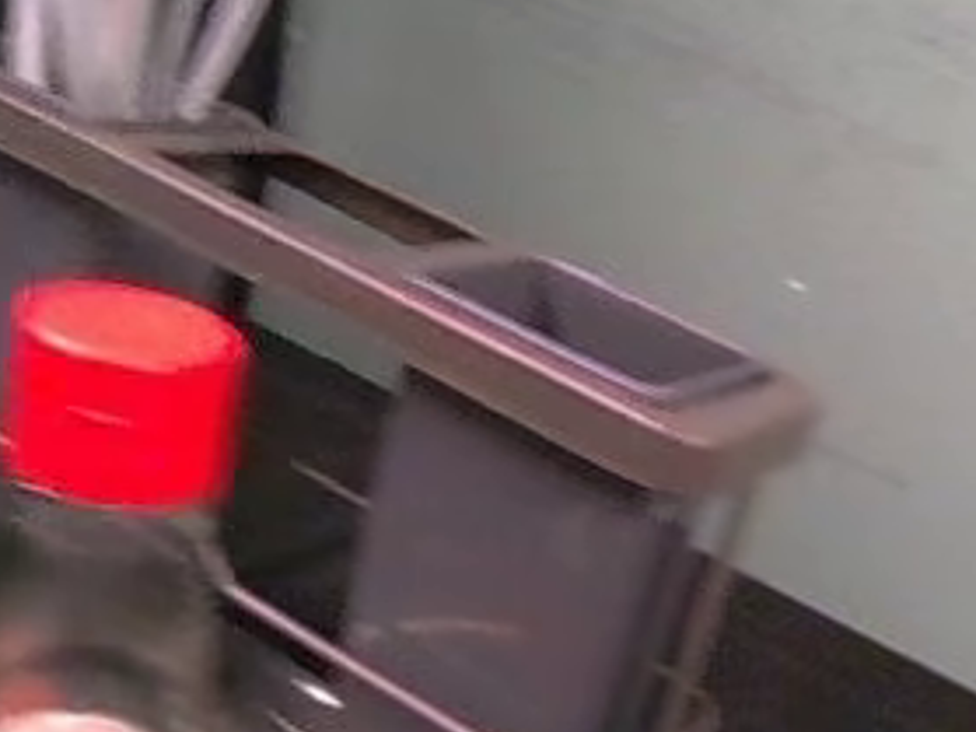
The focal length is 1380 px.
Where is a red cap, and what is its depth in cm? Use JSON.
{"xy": [127, 376], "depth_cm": 17.8}
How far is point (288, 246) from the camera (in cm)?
27.3
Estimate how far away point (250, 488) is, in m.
0.515
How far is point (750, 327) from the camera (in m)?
0.859
